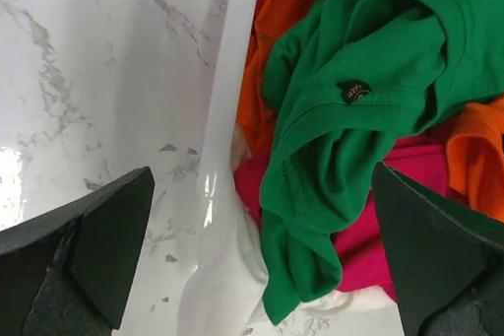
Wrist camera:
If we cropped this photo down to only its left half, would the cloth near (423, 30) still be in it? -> no
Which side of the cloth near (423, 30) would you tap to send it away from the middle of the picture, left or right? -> left
